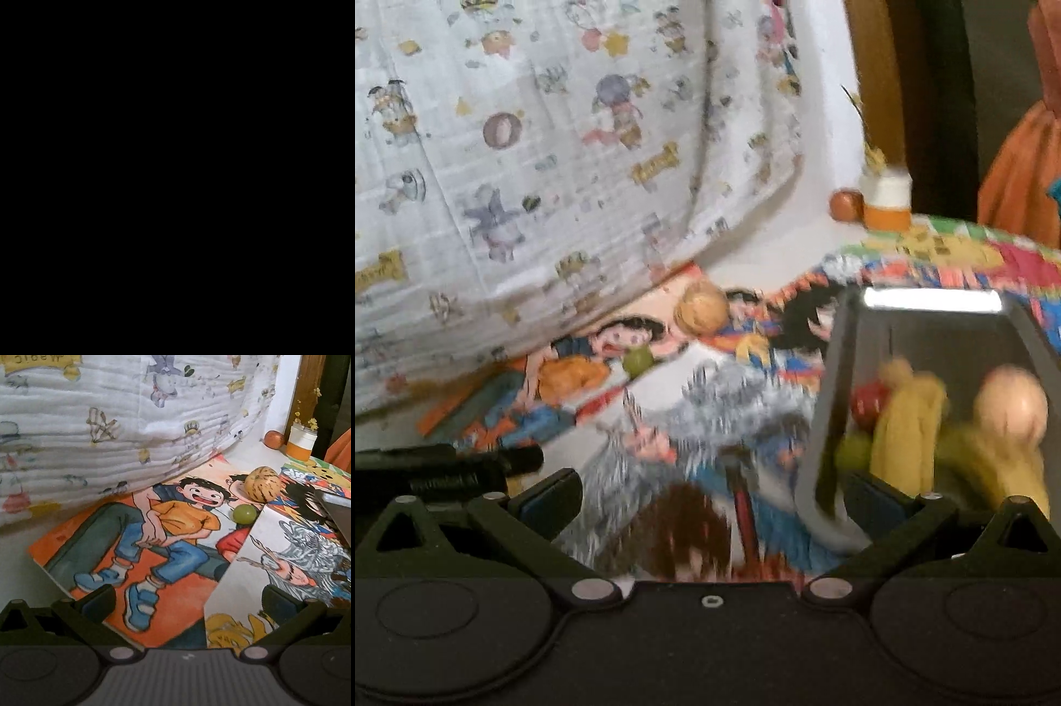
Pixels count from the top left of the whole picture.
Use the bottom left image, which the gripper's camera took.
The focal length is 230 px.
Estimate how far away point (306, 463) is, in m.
0.597
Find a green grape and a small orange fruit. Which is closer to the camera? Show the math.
Green grape: at (245, 513), depth ≈ 26.0 cm
Small orange fruit: at (274, 440), depth ≈ 62.4 cm
Depths: 26.0 < 62.4
Answer: green grape
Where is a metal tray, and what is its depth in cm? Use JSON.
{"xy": [350, 514], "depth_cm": 35.8}
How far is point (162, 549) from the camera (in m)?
0.206
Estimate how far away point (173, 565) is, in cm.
19.3
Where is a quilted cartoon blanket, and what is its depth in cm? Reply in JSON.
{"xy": [79, 419], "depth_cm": 14.1}
